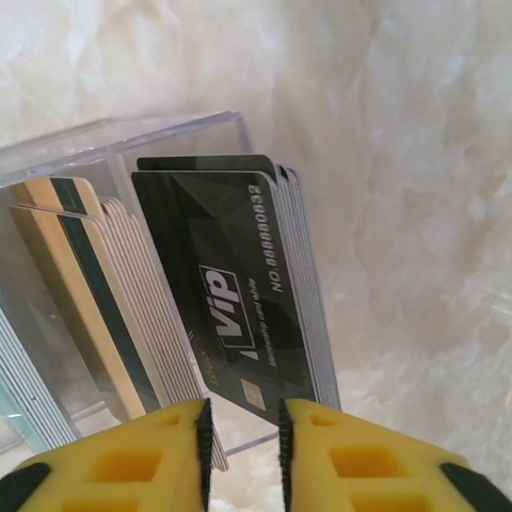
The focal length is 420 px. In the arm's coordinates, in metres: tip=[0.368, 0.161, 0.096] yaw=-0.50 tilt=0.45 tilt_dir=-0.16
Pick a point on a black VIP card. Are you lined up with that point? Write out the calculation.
Black VIP card: pixel (234, 288)
Spot straight below the gripper: (183, 328)
Error right in the image ~ 0.008 m
Error up in the image ~ 0.020 m
Image right, in the arm's axes = (cos(yaw), sin(yaw)) = (cos(-0.50), sin(-0.50)) = (0.878, -0.479)
Image up, in the arm's axes = (-sin(yaw), cos(yaw)) = (0.479, 0.878)
Move = error right * image right + error up * image up = 0.008 * (0.878, -0.479) + 0.020 * (0.479, 0.878) = (0.017, 0.014) m
Target = tip + move = (0.368, 0.161) + (0.017, 0.014) = (0.385, 0.175) m
Length of the move = sqrt(0.017**2 + 0.014**2) = 0.022 m
Lined up (within 0.02 m)? 0.022 >= 0.02, so no
